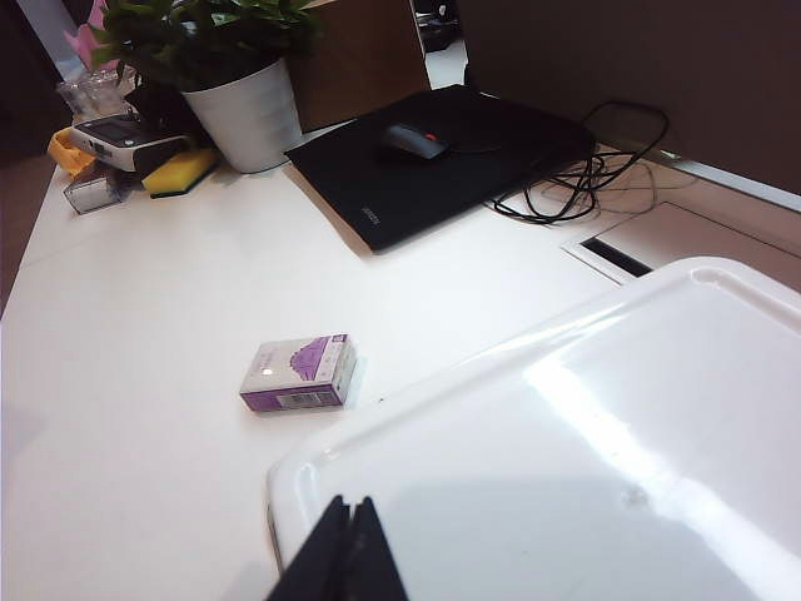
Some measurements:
Looking through the camera, the potted plant at x=220, y=50 is about 769 millimeters away.
Looking through the camera, the plant pot at x=248, y=113 is about 824 millimeters away.
Looking through the camera, the mouse at x=402, y=137 is about 705 millimeters away.
Looking through the camera, the purple-and-white box at x=293, y=374 is about 417 millimeters away.
The width of the plant pot at x=248, y=113 is 133 millimeters.
The purple-and-white box at x=293, y=374 is roughly 56 millimeters across.
